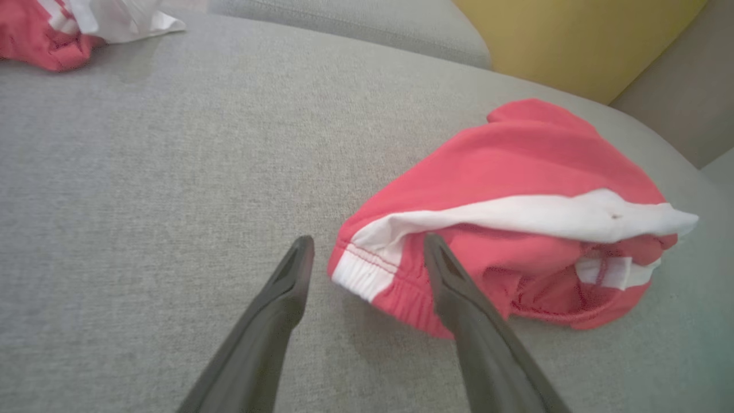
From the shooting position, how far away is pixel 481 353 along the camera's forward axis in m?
0.063

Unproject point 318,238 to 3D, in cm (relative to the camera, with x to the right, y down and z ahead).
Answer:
(-2.7, 1.1, 15.4)

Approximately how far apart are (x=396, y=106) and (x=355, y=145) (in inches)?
2.84

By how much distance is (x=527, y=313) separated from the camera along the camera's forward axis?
150 millimetres

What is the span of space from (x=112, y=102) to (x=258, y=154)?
0.098 metres

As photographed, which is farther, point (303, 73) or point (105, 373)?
point (303, 73)

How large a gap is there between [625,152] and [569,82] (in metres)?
0.338

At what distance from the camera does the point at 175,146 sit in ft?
0.529

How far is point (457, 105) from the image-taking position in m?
0.281

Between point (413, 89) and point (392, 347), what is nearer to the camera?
point (392, 347)

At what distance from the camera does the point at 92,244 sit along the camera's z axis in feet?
0.400

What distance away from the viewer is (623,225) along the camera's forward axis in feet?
0.417

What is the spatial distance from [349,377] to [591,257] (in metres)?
0.162

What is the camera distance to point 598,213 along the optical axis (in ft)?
0.410

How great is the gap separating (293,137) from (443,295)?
0.152 m

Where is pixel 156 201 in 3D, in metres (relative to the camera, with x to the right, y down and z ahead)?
(-0.108, -0.009, 0.140)

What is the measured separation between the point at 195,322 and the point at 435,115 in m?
0.238

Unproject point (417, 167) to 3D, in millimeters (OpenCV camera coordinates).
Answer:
(27, -27, 149)

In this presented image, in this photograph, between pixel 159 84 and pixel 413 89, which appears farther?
pixel 413 89

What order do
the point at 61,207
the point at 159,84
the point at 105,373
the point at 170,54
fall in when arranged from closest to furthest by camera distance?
the point at 105,373
the point at 61,207
the point at 159,84
the point at 170,54

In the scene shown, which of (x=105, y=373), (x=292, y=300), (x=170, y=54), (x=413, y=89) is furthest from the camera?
(x=413, y=89)

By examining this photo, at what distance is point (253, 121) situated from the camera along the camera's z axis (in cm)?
18.9

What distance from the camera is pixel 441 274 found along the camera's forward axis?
0.279ft
